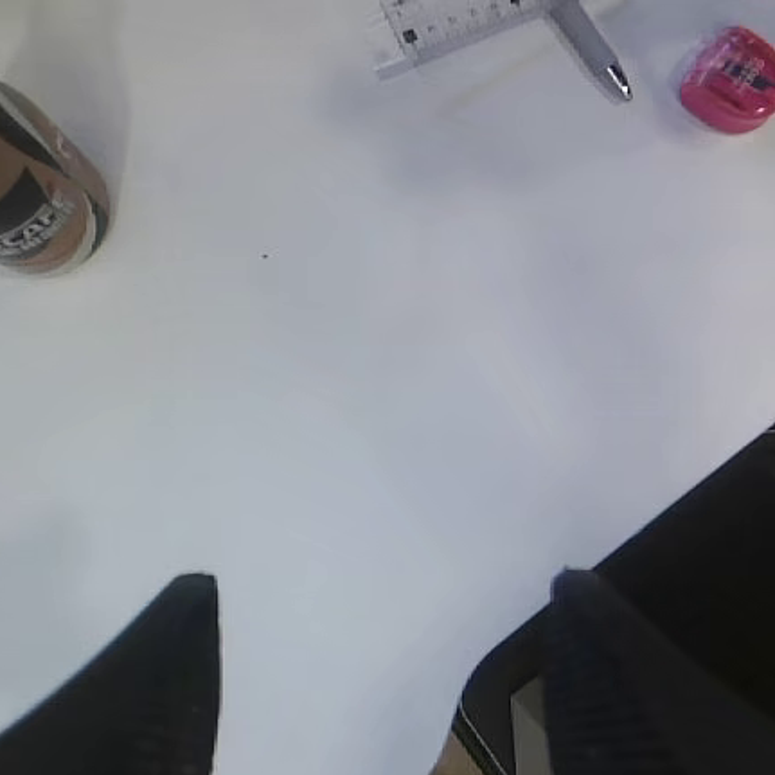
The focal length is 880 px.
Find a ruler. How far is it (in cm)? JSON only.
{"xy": [414, 31], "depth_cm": 39.7}
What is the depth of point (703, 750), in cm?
7.7
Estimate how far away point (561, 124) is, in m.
0.39
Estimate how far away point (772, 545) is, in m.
0.70
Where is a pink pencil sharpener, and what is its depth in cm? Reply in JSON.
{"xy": [738, 81], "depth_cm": 37.5}
